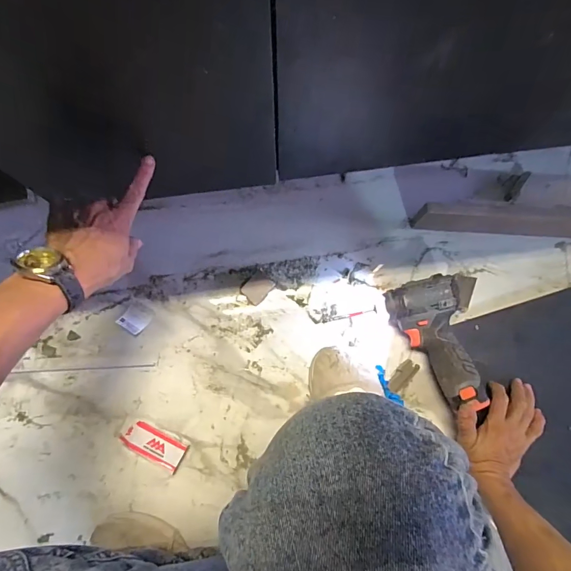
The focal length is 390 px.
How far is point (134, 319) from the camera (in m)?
0.633
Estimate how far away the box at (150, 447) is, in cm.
61.5
